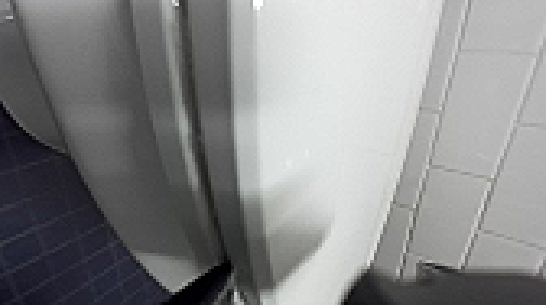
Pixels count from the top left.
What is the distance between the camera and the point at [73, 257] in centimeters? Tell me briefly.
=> Roughly 51.7 centimetres.
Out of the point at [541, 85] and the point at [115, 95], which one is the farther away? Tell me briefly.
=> The point at [541, 85], it's more distant.
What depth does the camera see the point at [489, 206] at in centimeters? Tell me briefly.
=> The camera is 42.9 centimetres from the point at [489, 206].
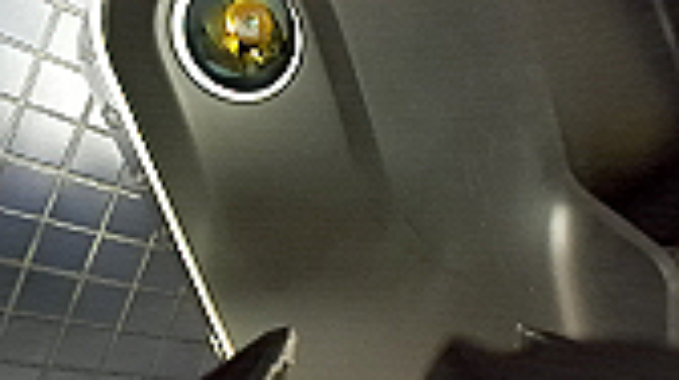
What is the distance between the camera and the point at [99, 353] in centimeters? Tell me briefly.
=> Roughly 41.6 centimetres.
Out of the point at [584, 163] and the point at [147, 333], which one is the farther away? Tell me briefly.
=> The point at [147, 333], it's more distant.
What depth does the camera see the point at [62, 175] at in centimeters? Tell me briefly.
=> The camera is 39.1 centimetres from the point at [62, 175].
